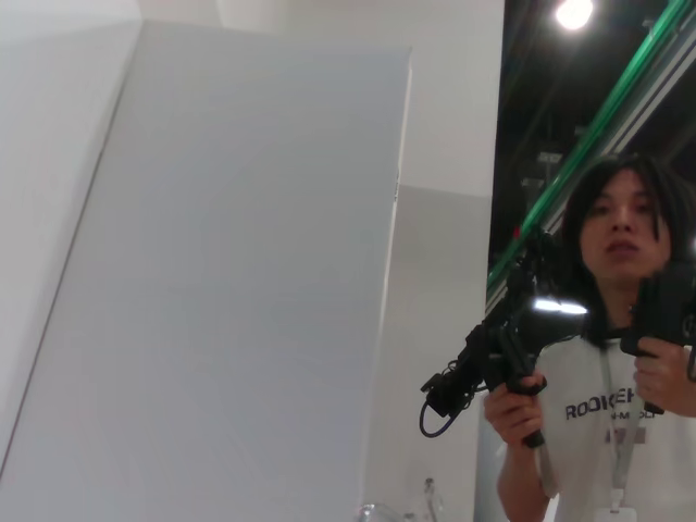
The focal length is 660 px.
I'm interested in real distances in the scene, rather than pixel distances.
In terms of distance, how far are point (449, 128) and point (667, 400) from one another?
1218 millimetres

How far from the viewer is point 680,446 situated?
37.35 inches

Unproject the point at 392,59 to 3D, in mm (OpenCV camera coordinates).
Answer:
(72, -286, 924)

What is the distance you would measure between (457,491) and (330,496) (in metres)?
1.110

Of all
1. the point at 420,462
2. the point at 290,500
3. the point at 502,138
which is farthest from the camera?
the point at 502,138

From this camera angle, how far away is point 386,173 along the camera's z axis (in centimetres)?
85.9

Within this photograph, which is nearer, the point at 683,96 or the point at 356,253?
the point at 356,253

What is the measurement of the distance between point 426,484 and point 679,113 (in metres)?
2.711

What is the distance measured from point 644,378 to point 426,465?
1.026 metres

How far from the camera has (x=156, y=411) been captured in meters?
0.751

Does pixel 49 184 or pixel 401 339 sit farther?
pixel 401 339

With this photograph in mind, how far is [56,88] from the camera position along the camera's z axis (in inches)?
29.57

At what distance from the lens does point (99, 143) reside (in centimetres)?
87.2

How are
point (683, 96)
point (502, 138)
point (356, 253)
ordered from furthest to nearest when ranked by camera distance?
point (502, 138) > point (683, 96) > point (356, 253)

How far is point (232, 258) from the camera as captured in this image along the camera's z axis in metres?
0.817

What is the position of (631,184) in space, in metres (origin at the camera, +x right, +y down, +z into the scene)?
(0.464, -0.129, 1.067)

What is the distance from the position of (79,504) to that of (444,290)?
132.3 centimetres

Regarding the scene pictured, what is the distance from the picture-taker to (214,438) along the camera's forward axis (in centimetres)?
74.2

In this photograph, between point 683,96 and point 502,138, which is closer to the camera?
point 683,96

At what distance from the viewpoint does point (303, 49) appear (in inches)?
36.78

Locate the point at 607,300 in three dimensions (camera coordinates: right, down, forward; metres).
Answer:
(0.444, 0.060, 1.112)

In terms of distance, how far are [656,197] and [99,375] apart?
854mm

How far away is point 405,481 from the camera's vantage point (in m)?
1.739
